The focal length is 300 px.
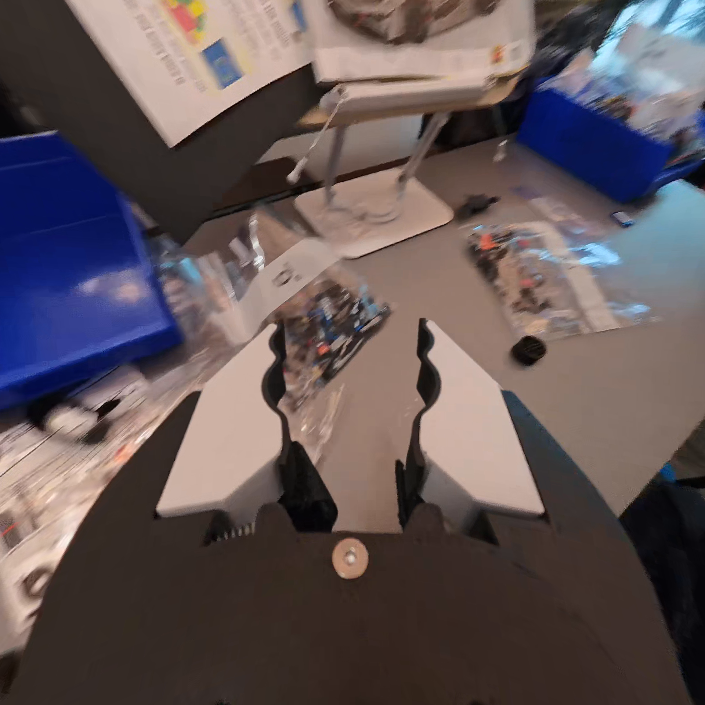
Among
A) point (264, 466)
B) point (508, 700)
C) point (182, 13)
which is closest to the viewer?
point (508, 700)

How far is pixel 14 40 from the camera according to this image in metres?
0.252

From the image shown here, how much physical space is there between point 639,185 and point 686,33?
213 mm

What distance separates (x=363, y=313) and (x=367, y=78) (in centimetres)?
23.3

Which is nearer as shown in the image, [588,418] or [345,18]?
[345,18]

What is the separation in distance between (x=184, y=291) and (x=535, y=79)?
0.784 meters

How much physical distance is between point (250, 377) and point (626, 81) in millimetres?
792

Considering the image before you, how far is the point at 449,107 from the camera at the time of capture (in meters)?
0.359

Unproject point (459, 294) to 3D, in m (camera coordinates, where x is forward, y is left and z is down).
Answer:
(0.407, -0.147, -0.080)

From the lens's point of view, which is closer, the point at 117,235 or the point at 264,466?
the point at 264,466

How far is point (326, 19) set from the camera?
268 millimetres

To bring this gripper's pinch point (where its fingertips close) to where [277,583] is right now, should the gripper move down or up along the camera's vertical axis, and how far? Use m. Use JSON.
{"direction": "down", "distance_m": 0.051}

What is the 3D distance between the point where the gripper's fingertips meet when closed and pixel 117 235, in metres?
0.439

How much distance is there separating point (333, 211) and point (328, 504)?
0.415m

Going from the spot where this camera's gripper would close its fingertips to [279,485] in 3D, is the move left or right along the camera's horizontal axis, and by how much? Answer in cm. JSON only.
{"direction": "left", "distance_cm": 1.8}

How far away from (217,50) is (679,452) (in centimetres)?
166.8

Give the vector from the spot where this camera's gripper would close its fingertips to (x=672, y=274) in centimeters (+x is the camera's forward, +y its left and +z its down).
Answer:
(31.4, -50.4, -10.8)

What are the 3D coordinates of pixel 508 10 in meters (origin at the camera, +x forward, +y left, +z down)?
(0.336, -0.178, -0.388)

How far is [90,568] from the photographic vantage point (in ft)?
0.168

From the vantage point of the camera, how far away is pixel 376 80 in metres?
0.298

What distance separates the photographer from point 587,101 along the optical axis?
1.800 feet

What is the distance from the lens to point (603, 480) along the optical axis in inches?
11.58

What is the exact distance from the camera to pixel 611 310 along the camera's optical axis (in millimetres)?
414

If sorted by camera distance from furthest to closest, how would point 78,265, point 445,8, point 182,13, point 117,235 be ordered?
point 117,235 > point 78,265 > point 445,8 > point 182,13

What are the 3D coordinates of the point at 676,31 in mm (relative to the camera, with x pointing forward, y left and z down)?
(469, -513, -509)

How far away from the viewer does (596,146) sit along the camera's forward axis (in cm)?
54.1

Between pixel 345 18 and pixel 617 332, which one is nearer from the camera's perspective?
pixel 345 18
